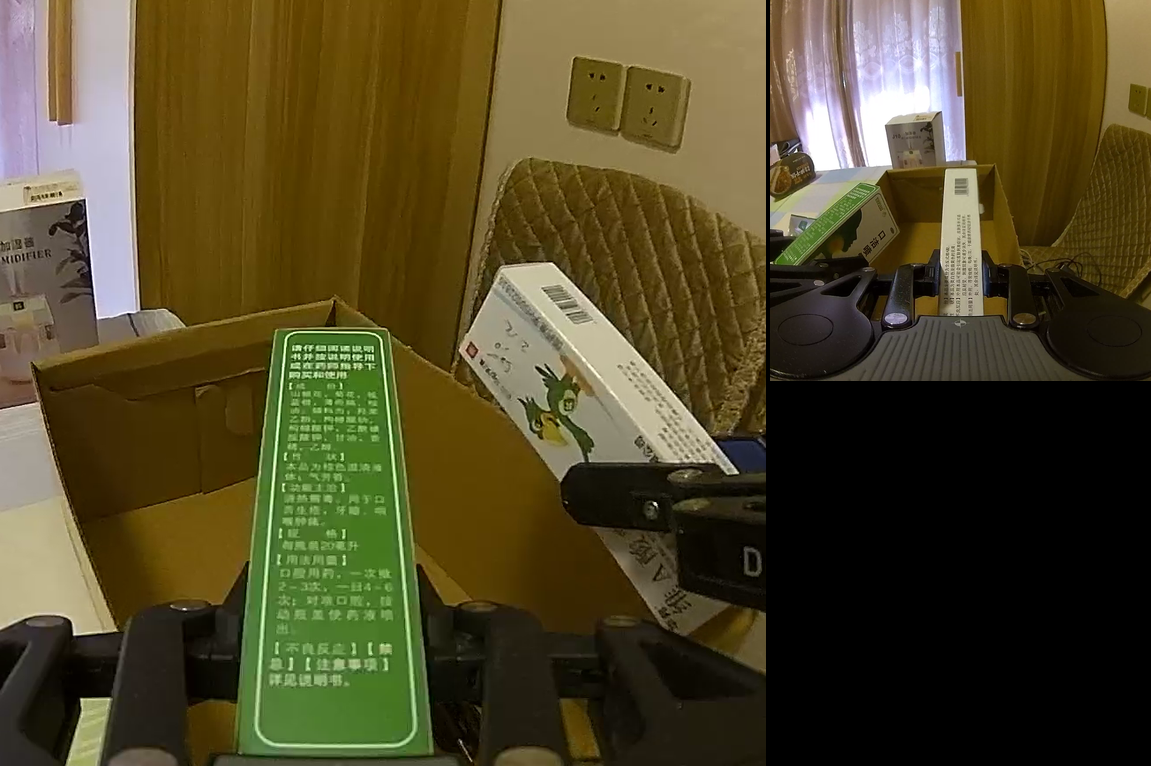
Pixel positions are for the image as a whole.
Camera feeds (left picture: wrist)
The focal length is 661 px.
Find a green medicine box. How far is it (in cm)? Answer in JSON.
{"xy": [331, 527], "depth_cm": 12.0}
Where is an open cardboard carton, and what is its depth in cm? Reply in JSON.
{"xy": [138, 429], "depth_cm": 41.1}
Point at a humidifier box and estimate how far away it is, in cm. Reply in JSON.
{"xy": [14, 287], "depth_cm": 48.7}
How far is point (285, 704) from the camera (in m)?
0.09
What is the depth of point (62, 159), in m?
0.96
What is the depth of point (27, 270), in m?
0.49
